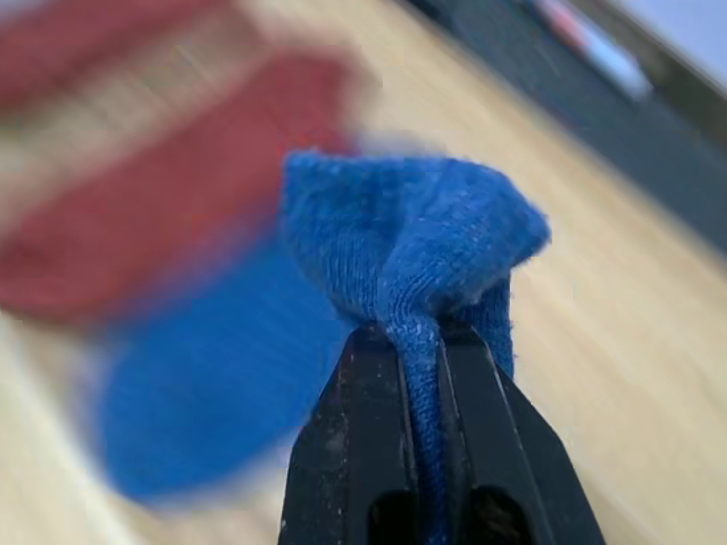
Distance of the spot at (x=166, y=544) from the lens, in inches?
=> Around 7.6 in.
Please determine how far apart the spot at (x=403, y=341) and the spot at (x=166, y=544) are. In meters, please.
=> Around 0.167 m.
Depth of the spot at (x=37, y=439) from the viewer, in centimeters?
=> Around 20.7 cm.
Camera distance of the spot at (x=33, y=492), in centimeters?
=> Around 20.0 cm.
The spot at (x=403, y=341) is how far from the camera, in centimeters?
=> Around 8.1 cm.
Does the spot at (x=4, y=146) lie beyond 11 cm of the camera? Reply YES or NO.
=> YES.
